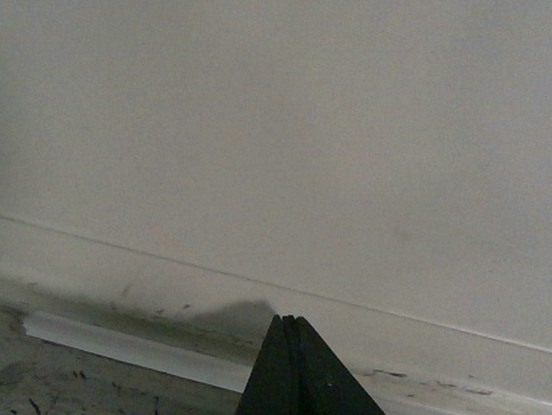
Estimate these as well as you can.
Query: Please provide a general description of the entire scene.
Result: A large, plain, pale surface fills most of the view, with a thin line running diagonally across its lower part. Below it are a scuffed ledge, a pale strip and a marked grey surface at the lower left. The dark, pointed tips of the gripper extend upward from the bottom edge.
Query: Under 20cm from the camera, pixel <350, 208>? (Y/N)
Result: Y
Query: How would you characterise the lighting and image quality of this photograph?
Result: Dim and somewhat grainy.
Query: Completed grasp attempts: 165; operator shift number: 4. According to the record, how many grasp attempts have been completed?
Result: 165 grasp attempts
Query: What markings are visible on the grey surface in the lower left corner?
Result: The surface bears scattered dark marks and smudges.
